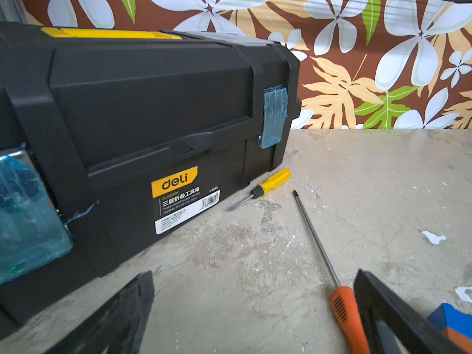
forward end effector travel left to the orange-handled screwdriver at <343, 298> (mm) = 53
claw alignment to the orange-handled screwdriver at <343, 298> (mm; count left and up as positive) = (-76, -92)
